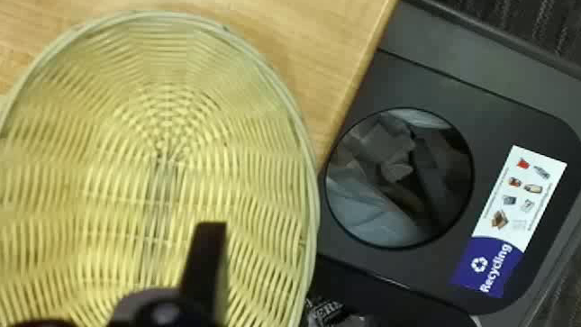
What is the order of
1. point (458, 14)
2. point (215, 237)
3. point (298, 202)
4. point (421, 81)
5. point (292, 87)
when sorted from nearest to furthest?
point (215, 237), point (298, 202), point (292, 87), point (421, 81), point (458, 14)

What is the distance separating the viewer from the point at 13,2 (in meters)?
0.337

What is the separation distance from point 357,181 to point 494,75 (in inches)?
23.78

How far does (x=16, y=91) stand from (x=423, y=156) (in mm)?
630

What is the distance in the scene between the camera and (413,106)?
83.5cm

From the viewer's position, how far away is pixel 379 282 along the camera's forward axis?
897 mm

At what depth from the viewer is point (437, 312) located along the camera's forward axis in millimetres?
910

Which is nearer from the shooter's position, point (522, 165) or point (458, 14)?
point (522, 165)

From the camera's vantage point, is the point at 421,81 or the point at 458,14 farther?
the point at 458,14

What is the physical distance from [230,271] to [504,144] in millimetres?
577

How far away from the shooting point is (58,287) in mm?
369

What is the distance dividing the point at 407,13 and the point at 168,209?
1.019m

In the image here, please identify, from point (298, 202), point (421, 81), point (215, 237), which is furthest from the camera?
point (421, 81)

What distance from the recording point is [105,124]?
0.345m

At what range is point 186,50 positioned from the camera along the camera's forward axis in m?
0.323

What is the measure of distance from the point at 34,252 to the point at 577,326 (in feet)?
4.672

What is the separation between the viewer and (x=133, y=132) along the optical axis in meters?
0.350

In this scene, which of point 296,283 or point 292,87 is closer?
point 296,283

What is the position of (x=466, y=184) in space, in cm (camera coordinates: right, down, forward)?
(22.9, 2.7, 86.2)

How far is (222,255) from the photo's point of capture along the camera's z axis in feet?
0.451

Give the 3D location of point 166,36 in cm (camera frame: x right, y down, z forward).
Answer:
(-5.8, -5.9, 30.8)

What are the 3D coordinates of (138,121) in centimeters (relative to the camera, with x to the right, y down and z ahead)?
(-8.0, -2.2, 34.8)

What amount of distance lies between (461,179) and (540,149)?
0.348 feet
